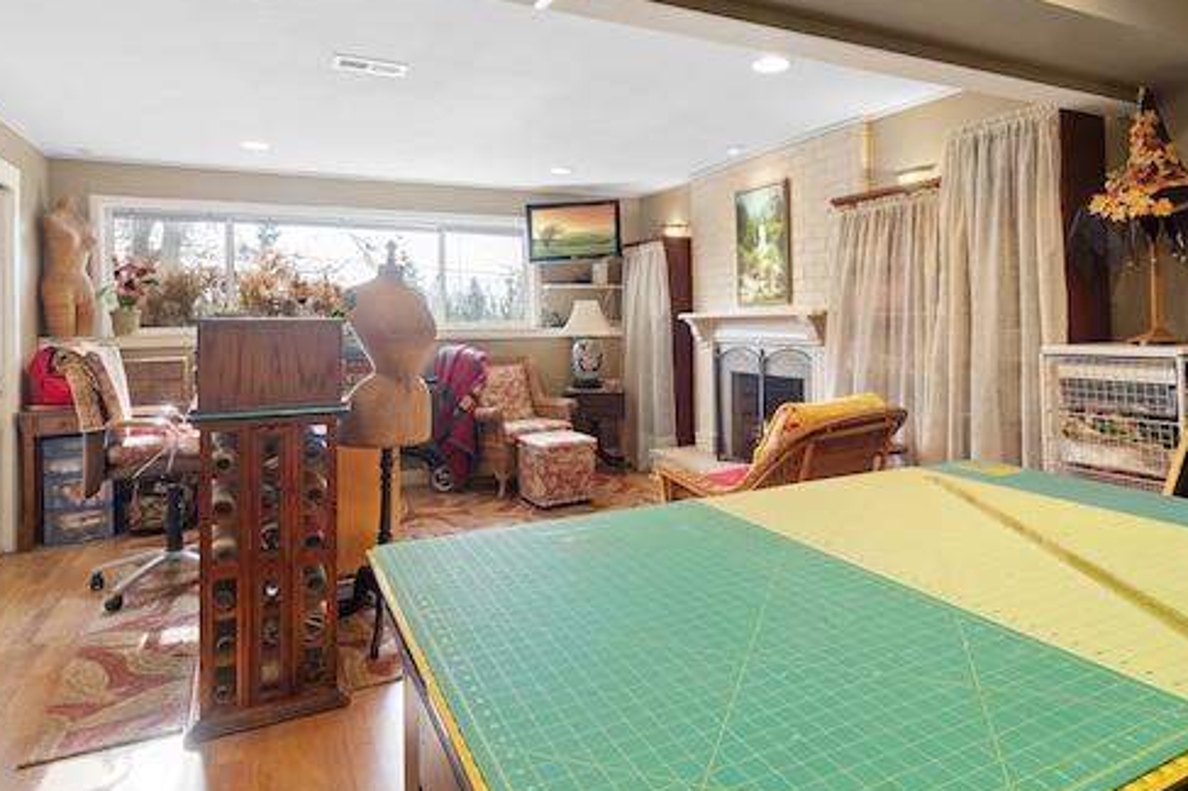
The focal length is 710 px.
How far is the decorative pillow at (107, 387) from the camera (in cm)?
307.2
